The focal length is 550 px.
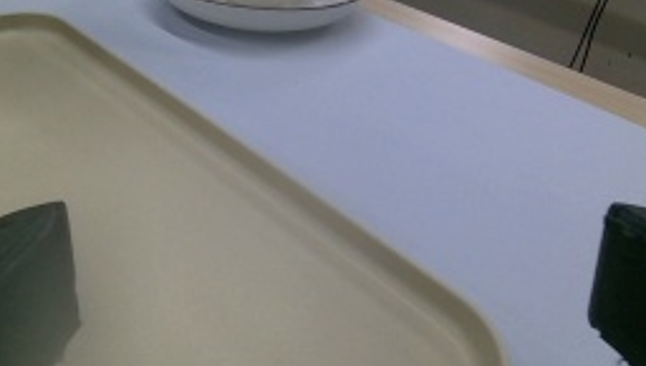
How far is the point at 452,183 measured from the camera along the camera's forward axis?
293 mm

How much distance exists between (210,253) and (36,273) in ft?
0.519

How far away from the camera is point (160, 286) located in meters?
0.209

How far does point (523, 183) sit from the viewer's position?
0.301 metres

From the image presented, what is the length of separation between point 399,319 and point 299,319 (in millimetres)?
39

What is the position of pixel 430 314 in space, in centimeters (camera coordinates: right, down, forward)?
(4.1, 5.1, 21.4)

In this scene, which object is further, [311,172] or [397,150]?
[397,150]

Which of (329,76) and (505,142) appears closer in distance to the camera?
(505,142)

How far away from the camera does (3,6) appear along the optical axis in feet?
1.331

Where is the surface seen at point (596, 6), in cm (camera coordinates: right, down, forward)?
(64.8, -42.0, 135.1)

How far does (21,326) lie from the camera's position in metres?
0.066

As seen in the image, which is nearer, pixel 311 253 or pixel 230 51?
pixel 311 253

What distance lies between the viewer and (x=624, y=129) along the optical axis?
36.3 cm

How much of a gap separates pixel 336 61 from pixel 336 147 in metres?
0.109

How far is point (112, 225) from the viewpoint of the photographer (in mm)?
231

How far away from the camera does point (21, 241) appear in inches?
2.64

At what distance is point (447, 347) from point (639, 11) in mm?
1370

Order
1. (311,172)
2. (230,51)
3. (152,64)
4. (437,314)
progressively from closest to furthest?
(437,314)
(311,172)
(152,64)
(230,51)

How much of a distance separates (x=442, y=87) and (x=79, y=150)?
23.8cm

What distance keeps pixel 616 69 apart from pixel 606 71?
0.023 m

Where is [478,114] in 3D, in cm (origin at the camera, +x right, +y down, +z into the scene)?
(9.8, -4.3, 35.7)

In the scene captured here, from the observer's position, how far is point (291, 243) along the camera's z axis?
9.32 inches

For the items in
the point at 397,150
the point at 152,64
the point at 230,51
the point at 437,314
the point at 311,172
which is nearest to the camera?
the point at 437,314
